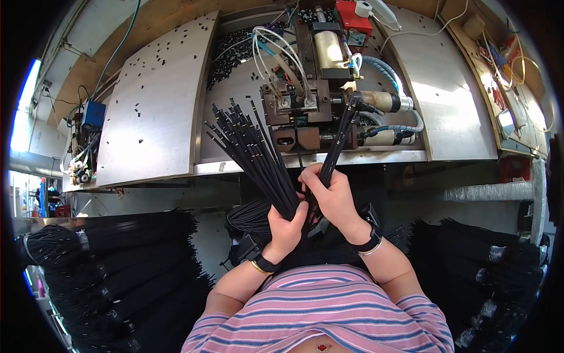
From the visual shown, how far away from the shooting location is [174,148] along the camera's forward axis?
0.346 m

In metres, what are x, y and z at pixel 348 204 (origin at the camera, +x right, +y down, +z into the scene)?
(0.098, 0.038, 0.274)

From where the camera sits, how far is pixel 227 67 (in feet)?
1.530

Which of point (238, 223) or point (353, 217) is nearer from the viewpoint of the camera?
point (353, 217)

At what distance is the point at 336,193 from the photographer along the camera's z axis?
26.9 centimetres

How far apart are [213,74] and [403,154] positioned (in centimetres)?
57.3

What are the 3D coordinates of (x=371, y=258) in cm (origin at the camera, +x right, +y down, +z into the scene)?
(16.2, 15.0, 29.6)

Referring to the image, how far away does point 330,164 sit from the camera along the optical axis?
26.3 cm

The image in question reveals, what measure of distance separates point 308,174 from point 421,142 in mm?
307

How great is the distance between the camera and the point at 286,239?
31.0 centimetres

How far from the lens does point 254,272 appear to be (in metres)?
0.341

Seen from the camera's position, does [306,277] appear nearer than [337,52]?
No

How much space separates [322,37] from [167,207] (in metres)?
1.311

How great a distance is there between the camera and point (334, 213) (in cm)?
26.9

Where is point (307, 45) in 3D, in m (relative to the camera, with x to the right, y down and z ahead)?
(0.042, -0.272, 0.289)

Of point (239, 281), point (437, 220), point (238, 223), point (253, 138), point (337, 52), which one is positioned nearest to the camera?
point (253, 138)

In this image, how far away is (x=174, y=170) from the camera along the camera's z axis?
340mm

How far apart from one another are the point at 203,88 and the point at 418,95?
527mm

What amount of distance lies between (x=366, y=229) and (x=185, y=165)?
372 mm

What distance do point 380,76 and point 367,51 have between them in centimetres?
12.0

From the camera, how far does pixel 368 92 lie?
24.9 centimetres

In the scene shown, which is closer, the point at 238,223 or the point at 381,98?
the point at 381,98

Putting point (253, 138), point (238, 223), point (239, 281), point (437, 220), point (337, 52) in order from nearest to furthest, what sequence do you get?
point (253, 138) < point (337, 52) < point (239, 281) < point (238, 223) < point (437, 220)
